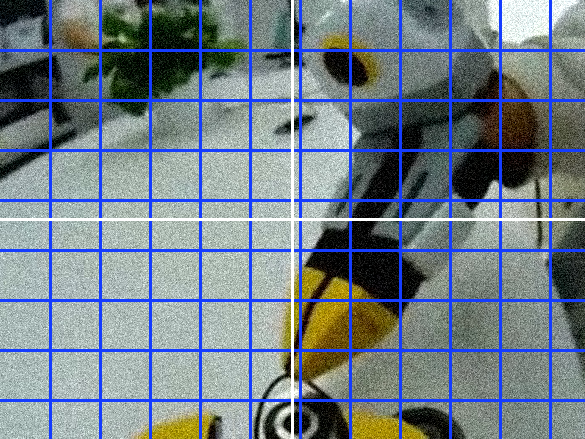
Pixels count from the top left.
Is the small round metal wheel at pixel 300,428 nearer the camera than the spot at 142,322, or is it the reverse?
the small round metal wheel at pixel 300,428
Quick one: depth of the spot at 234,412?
17 cm
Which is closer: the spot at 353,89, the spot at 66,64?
the spot at 353,89
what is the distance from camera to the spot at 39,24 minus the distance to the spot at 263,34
-284 cm
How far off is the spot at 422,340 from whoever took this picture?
20 cm
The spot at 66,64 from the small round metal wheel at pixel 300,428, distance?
249 cm
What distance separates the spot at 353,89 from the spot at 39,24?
246 cm
